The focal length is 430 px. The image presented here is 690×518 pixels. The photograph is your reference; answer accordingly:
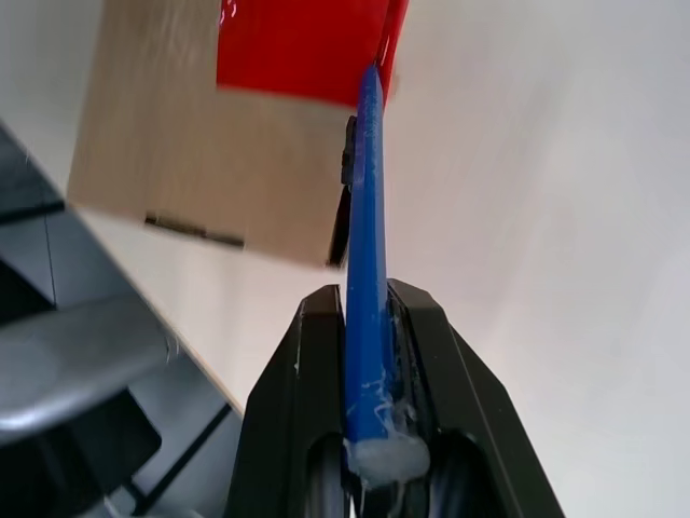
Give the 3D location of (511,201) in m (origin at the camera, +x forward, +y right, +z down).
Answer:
(0.194, 0.079, -0.027)

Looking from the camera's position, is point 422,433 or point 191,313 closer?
point 422,433

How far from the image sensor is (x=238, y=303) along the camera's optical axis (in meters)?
0.21

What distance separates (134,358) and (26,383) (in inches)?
3.59

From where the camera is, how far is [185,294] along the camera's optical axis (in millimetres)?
212

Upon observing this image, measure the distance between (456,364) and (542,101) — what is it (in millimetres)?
167

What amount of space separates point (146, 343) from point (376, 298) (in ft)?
1.28

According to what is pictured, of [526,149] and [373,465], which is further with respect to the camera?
[526,149]

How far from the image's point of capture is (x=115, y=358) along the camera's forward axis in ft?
1.21

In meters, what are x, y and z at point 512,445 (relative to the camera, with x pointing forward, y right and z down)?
(0.058, 0.024, 0.026)

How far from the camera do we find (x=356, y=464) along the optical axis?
0.191ft

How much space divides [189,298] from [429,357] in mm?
171

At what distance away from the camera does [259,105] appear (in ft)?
0.43

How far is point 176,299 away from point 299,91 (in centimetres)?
13.3

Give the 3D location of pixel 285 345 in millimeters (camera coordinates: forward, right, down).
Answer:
(71, -9, 14)

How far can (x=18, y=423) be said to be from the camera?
0.30 m

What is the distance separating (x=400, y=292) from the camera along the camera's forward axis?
78 mm

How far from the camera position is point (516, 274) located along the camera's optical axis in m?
0.20

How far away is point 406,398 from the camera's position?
64mm

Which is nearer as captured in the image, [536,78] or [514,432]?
[514,432]
